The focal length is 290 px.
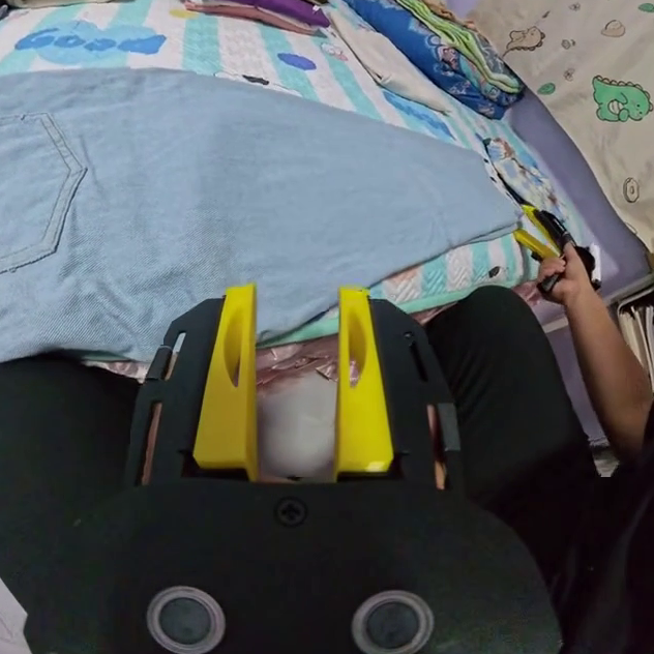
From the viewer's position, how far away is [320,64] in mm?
465

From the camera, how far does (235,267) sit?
0.228 meters

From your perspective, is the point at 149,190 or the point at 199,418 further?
the point at 149,190

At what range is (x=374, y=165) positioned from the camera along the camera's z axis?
1.201ft

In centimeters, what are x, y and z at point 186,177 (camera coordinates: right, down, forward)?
(-12.3, -13.0, 21.3)

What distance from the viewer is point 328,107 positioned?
1.166 feet

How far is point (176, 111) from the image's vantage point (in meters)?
0.216

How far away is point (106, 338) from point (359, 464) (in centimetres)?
19.8

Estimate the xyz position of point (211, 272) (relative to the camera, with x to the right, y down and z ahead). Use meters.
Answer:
(-0.091, -0.042, 0.215)

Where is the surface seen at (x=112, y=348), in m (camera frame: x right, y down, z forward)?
(-0.156, 0.020, 0.177)

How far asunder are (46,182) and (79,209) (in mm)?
48

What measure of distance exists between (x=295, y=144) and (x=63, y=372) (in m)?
0.329

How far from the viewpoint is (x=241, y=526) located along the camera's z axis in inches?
1.91

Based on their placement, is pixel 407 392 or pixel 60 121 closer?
pixel 407 392

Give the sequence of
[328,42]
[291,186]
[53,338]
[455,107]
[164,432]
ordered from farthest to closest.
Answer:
[455,107], [328,42], [291,186], [53,338], [164,432]

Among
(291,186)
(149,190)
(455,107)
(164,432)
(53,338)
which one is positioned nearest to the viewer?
(164,432)

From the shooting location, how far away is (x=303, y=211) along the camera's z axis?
0.281 meters

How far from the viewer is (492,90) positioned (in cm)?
89.7

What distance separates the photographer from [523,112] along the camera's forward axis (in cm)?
101.4

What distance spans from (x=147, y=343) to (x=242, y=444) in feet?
0.548

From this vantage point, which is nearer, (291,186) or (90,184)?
(90,184)

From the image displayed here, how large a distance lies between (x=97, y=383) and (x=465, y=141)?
1.034 metres
